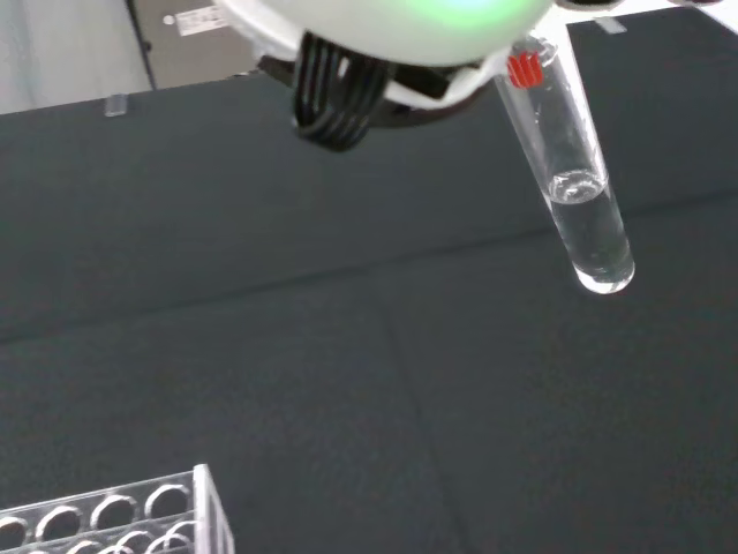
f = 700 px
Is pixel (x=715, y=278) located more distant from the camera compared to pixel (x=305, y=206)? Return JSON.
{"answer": false}
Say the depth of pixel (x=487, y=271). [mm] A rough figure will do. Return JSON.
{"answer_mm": 532}
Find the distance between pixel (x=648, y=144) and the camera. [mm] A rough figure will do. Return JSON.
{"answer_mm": 646}
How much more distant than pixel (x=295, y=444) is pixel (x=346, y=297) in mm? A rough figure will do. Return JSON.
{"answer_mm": 90}
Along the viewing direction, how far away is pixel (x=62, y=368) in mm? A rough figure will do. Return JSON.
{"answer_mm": 478}
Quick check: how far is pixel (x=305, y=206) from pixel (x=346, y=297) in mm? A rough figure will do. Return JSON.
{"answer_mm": 118}
